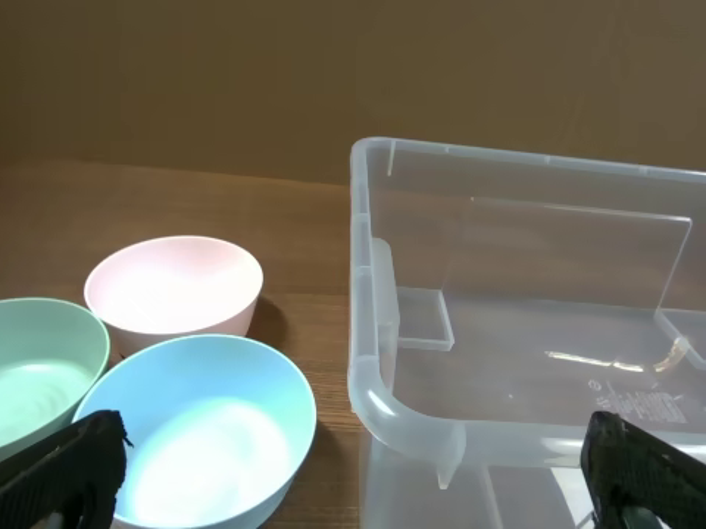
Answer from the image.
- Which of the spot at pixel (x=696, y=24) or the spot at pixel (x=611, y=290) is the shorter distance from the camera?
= spot at pixel (x=611, y=290)
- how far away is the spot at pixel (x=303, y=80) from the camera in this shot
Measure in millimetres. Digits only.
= 549
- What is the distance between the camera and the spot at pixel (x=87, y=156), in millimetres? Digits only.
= 604
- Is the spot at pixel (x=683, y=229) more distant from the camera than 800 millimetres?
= no
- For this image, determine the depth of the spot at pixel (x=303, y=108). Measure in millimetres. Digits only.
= 567
